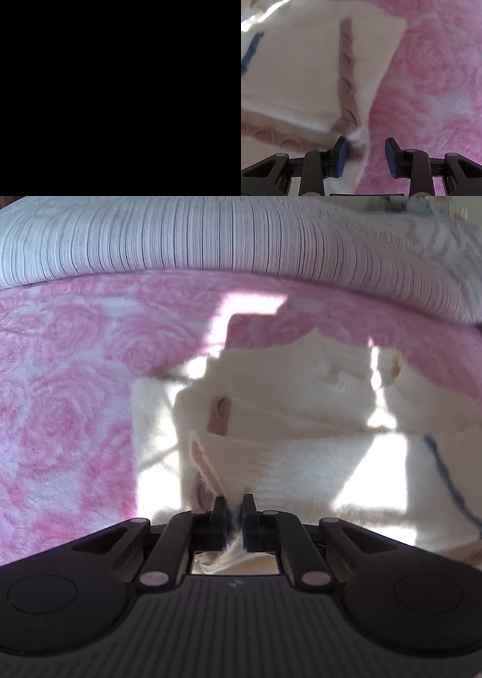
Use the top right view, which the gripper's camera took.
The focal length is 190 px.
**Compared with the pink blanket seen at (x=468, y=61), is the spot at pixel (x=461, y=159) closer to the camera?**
Yep.

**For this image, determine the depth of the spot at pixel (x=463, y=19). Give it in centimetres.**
About 25.3 centimetres.

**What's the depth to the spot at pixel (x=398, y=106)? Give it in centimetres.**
About 18.9 centimetres.

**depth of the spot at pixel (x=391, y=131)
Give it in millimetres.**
About 177 millimetres.

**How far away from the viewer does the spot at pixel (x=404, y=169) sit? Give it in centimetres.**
About 9.5 centimetres.

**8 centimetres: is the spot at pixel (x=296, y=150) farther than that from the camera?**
Yep.

